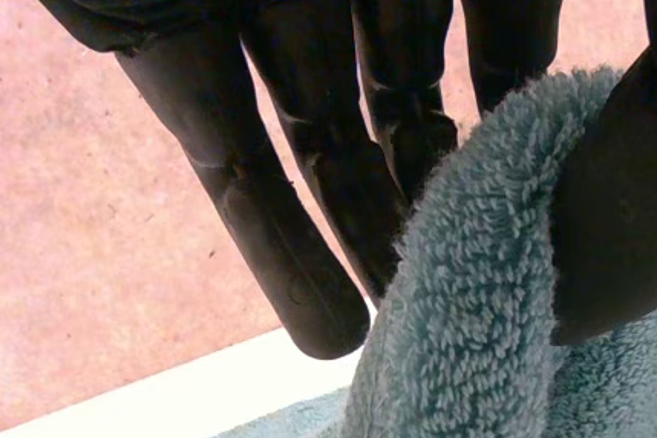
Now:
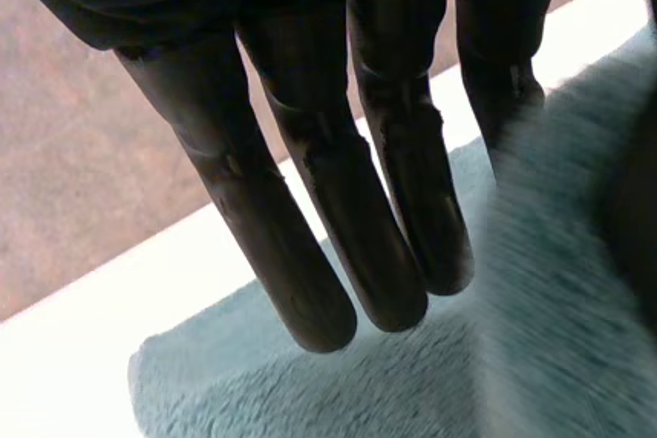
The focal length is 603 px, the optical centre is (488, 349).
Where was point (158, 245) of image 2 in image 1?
[130, 397]
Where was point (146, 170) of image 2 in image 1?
[141, 322]
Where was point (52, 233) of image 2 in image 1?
[31, 369]
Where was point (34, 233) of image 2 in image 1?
[13, 367]
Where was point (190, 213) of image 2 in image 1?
[174, 366]
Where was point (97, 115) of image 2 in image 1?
[107, 268]
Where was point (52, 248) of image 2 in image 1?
[27, 384]
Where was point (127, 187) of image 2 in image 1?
[118, 335]
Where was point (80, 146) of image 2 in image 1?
[83, 293]
